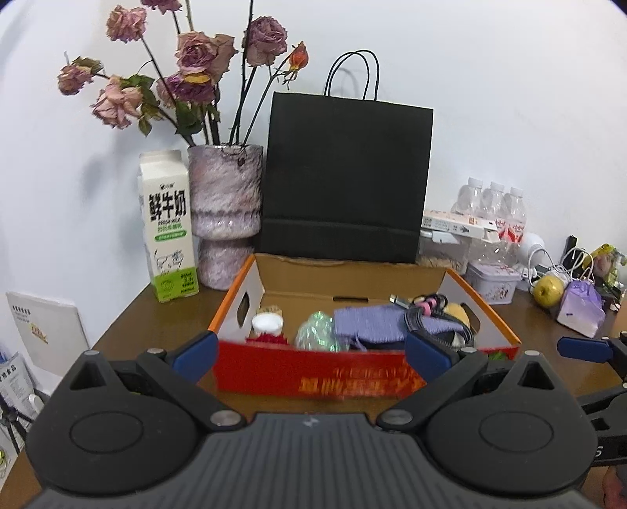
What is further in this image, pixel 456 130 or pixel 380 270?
pixel 456 130

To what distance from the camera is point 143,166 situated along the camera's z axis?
361 mm

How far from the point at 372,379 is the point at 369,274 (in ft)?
0.738

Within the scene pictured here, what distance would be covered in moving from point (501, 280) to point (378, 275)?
9.84 inches

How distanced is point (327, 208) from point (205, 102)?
0.238 metres

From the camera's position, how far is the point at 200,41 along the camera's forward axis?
0.827 ft

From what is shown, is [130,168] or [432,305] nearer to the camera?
[432,305]

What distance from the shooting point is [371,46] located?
17.31 inches

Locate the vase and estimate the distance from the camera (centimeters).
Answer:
(225, 212), 41.8 centimeters

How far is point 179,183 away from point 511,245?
65.5cm

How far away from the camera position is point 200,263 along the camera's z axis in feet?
1.562

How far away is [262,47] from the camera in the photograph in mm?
288

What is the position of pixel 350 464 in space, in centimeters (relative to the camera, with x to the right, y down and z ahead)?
(0.7, 3.8, 4.5)

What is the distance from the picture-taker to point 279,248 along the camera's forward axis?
459 millimetres

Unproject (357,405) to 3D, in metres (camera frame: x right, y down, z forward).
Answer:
(0.045, 0.145, 0.266)

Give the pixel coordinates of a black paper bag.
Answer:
[347,180]

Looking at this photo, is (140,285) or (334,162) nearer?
(334,162)

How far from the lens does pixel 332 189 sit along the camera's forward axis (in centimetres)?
43.2

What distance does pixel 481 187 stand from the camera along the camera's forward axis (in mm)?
510
